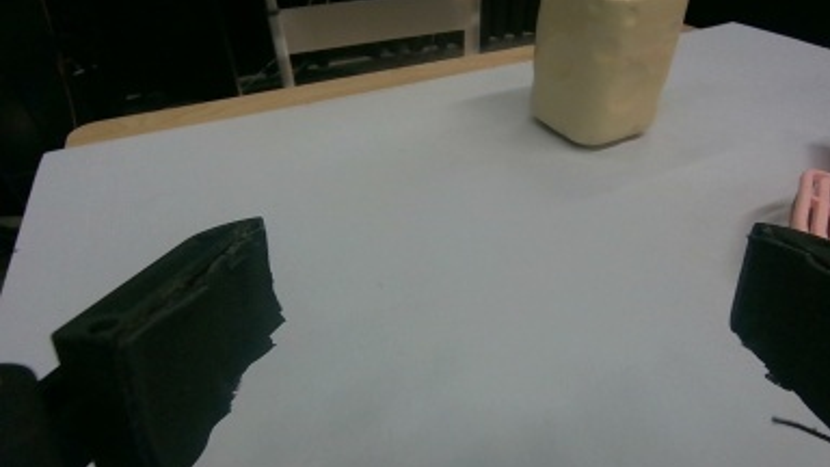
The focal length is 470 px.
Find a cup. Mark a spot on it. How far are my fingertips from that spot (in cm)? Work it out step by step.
Where the fingertips would meet: at (498, 252), depth: about 11.4 cm
Cup: at (612, 11), depth: about 29.9 cm
Forward = object depth - fingertip depth = 29.9 - 11.4 = 18.5 cm
Right of the fingertips: about 8.9 cm
Down from the fingertips: about -14.1 cm
Distance = sqrt(forward^2 + right^2 + down^2) = sqrt(18.5^2 + 8.9^2 + (-14.1)^2) = 24.9 cm
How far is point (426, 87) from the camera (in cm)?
46.1
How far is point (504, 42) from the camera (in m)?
2.417
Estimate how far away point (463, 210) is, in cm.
30.1
